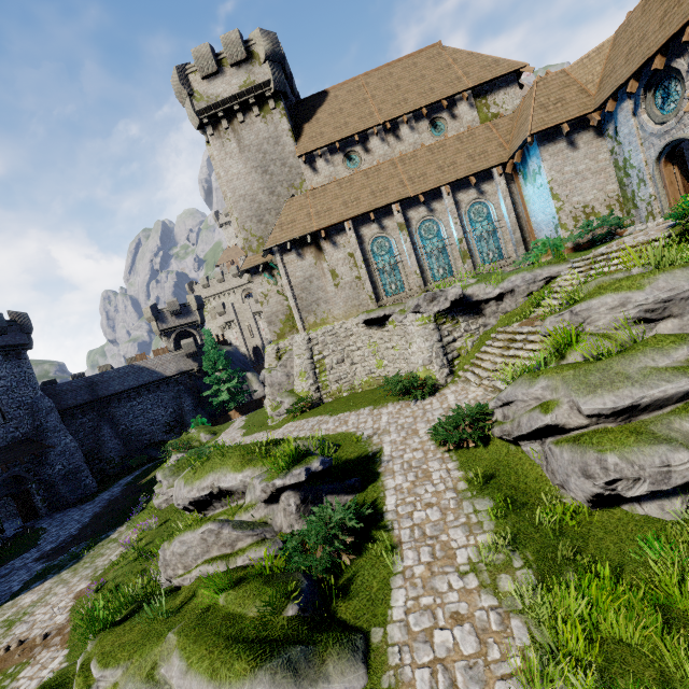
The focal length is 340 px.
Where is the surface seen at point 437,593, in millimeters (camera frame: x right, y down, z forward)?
(1554, 4160, 5750)

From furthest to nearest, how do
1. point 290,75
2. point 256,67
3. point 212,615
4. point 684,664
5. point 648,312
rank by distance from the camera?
point 290,75
point 256,67
point 648,312
point 212,615
point 684,664

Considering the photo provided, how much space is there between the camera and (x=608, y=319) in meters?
8.05

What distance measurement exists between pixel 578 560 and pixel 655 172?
1635 centimetres

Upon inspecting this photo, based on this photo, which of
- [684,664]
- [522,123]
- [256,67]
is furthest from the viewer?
[256,67]

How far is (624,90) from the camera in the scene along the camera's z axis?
14.5 meters

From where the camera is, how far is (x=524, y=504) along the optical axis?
24.0ft

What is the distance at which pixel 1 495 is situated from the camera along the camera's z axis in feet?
87.0

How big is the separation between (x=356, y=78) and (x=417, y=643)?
32112 millimetres

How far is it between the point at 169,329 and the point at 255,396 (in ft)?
45.9

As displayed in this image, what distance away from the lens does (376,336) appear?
798 inches

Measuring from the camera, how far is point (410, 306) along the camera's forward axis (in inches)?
683

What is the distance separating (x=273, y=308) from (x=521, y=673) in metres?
23.3

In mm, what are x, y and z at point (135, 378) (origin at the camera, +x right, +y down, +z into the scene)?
(-23268, 3768, 38281)

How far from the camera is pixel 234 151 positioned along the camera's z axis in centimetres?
2459

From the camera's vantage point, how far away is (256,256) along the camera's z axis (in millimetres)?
25016

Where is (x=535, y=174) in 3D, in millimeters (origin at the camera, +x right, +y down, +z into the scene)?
(9924, -8806, 17891)

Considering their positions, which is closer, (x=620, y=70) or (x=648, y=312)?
(x=648, y=312)

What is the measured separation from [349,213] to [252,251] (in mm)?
8266

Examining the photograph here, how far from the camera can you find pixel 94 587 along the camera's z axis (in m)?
13.1

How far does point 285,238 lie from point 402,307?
8.56m

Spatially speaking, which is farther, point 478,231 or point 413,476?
point 478,231

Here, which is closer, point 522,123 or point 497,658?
point 497,658
